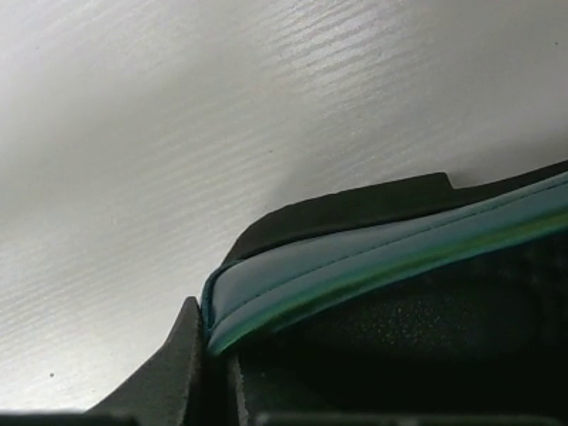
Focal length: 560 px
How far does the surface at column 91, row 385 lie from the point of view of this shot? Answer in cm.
25.9 centimeters
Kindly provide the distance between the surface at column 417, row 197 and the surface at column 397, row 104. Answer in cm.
3.5 centimeters
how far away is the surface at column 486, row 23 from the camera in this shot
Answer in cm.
19.6 centimeters
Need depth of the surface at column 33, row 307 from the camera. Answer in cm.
25.9 centimeters
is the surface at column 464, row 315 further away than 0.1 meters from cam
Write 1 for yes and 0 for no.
1
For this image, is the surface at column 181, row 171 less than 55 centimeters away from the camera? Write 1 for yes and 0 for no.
1
